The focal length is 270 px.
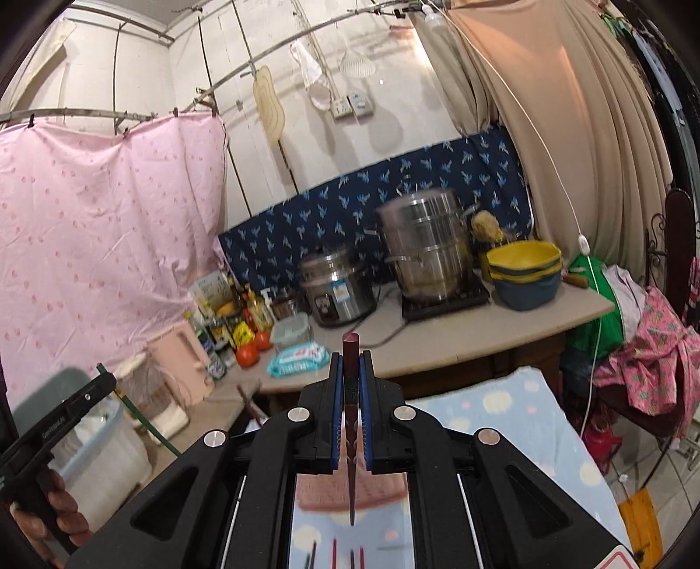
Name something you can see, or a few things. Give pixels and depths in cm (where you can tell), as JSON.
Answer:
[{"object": "pink woven basket", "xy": [380, 488], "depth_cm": 31.9}, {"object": "dark red chopstick", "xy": [351, 481]}, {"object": "light blue spotted cloth", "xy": [502, 419], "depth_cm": 40.0}]

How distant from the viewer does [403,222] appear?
29.48 inches

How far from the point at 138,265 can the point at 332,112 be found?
1.031m

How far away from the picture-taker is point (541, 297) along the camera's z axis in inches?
24.22

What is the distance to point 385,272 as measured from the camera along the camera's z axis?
1195mm

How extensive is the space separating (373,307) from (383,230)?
0.316 meters

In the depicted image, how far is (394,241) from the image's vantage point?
0.800m

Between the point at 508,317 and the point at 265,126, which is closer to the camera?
the point at 508,317

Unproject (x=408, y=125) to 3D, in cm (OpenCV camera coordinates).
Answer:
(25.4, -75.8, 103.0)

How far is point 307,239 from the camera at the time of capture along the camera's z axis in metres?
1.184

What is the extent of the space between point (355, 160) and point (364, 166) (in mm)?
50

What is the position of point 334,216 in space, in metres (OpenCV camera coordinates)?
(-0.071, -0.330, 1.118)

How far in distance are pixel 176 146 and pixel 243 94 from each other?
0.470 meters

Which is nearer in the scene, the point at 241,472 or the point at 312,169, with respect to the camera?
the point at 241,472

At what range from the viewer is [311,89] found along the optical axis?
0.823 m

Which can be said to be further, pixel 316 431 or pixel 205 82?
pixel 205 82

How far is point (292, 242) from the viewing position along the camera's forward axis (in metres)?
1.205

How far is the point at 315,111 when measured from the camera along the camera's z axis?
106.3 cm
